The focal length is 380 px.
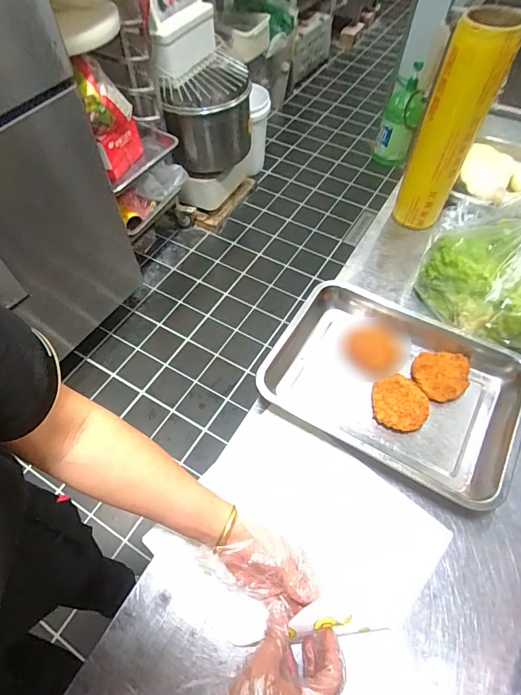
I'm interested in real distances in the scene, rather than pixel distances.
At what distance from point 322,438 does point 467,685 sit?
0.312 meters

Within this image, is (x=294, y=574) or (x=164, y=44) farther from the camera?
(x=164, y=44)

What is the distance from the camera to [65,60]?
3.641ft

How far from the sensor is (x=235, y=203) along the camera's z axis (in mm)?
2071

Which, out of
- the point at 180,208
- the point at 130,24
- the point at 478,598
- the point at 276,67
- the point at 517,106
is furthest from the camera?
the point at 276,67

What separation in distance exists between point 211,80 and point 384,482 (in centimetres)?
171.6

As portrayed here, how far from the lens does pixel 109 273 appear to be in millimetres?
1735

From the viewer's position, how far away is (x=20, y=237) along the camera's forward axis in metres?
1.669

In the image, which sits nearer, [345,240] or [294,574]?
[294,574]

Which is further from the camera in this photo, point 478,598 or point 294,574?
point 478,598

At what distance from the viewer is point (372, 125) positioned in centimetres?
249.3

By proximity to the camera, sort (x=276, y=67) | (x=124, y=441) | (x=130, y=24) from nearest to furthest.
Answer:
(x=124, y=441) < (x=130, y=24) < (x=276, y=67)

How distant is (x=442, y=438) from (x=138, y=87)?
64.53 inches

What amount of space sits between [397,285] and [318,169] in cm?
186.2

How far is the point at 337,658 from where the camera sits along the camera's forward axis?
342 mm

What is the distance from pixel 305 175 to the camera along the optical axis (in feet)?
7.231

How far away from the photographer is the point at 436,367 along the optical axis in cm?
60.2

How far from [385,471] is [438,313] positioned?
31.0 centimetres

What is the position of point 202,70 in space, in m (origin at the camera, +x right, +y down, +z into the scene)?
(-0.237, -1.090, 1.612)

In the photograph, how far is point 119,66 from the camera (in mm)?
1453

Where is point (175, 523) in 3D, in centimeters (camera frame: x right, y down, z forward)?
(-9.1, 19.0, 39.1)

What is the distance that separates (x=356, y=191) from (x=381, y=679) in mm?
2266

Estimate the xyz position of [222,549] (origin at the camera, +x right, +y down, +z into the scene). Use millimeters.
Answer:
(-41, 216, 388)
